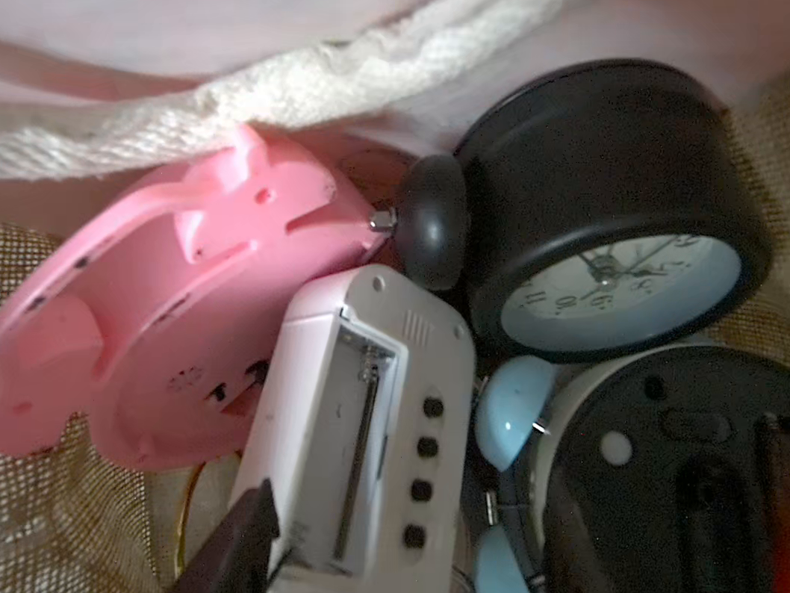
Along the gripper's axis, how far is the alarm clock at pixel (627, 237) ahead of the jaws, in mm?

44 mm

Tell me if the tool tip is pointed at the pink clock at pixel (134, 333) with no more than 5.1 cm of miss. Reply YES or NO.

NO

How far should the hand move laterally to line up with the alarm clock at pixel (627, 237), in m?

0.054 m right

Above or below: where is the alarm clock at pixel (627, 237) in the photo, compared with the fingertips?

above

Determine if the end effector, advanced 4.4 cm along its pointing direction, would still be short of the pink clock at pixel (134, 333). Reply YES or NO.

NO

